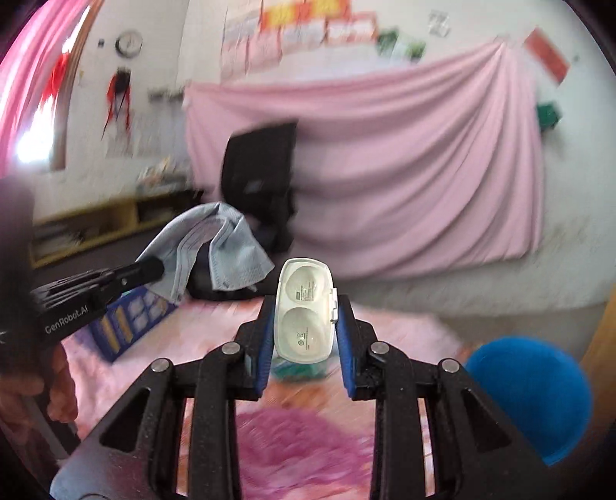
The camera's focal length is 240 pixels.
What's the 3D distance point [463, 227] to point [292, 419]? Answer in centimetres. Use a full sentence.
Between point [463, 227] and point [292, 419], the distance is 104.5 centimeters.
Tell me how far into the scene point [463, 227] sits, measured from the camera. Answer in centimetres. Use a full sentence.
The estimated depth of point [463, 227] from the camera is 88.7 centimeters.
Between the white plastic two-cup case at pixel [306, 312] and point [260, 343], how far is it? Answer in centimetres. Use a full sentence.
Between point [260, 343] and the white plastic two-cup case at pixel [306, 312], the distance is 3.4 centimeters.
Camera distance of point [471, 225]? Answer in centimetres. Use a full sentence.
Seen from the camera, point [471, 225] lies at a depth of 86.6 centimeters.
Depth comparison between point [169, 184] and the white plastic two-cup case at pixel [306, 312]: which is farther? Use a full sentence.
Between point [169, 184] and the white plastic two-cup case at pixel [306, 312], the one lying at greater depth is point [169, 184].
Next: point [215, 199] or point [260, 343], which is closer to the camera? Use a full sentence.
Comparing point [215, 199] with point [260, 343], the nearer to the camera is point [260, 343].
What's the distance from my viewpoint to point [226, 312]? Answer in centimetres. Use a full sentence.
Looking through the camera, point [226, 312] is about 40.0 centimeters away.
